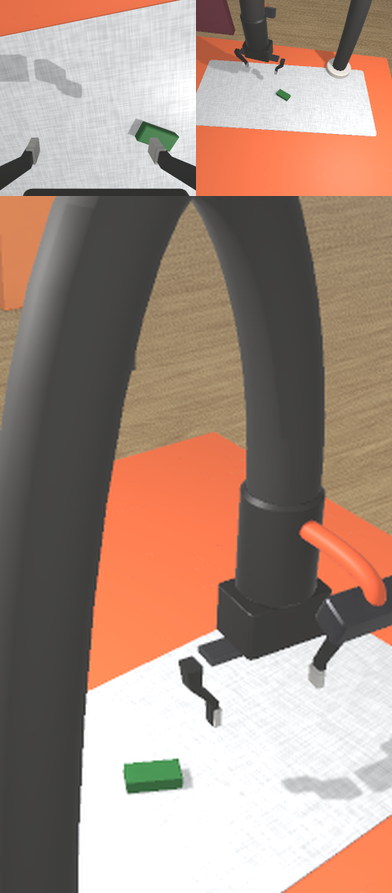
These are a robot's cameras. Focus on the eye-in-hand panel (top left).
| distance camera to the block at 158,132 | 21.6 centimetres |
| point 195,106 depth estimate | 22.4 centimetres |
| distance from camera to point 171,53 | 20.2 centimetres |
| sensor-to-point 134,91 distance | 21.2 centimetres |
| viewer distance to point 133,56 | 20.0 centimetres |
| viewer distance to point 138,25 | 19.1 centimetres |
